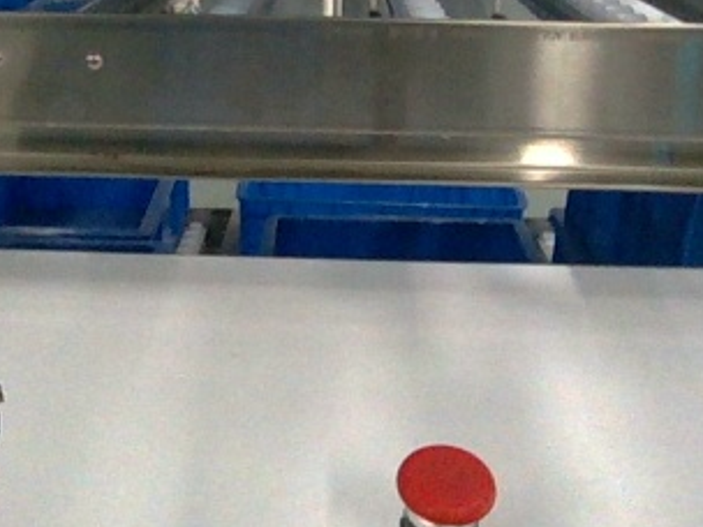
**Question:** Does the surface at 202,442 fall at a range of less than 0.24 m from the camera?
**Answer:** no

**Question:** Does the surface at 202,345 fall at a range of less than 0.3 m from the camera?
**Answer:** no

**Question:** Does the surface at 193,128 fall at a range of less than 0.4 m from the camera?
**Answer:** no

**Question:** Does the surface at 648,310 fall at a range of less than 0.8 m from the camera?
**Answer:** yes

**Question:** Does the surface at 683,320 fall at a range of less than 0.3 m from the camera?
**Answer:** no

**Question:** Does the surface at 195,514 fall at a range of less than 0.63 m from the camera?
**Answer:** yes

